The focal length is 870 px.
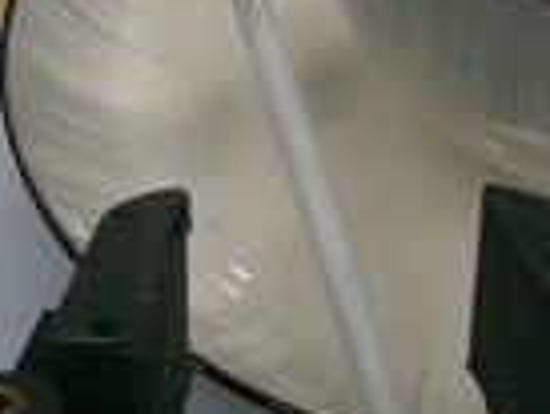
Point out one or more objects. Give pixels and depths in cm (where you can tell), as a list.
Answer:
- thin white stick (279, 106)
- plate (118, 70): 17.3 cm

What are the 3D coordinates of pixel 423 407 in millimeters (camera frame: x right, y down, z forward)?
(22, 30, 129)

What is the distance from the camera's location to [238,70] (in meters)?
0.180

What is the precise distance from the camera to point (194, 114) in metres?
0.173

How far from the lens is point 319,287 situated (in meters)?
0.144

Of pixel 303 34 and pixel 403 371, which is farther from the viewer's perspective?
pixel 303 34

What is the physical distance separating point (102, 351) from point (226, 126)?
0.343 feet

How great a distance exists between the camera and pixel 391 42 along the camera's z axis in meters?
0.122

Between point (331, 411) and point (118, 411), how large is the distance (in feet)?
0.151

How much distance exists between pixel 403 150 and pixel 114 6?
66 millimetres

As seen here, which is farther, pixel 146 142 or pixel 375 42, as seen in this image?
pixel 146 142

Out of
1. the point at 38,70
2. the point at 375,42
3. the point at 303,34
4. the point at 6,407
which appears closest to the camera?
the point at 6,407

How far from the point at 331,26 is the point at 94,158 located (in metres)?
0.062

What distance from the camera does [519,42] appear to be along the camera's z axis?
103 mm

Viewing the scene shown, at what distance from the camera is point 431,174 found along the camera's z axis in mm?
163

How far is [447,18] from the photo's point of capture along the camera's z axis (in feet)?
0.352

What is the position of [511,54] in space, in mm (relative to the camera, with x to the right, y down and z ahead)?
(28, -18, 105)

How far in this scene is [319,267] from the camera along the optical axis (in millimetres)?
137
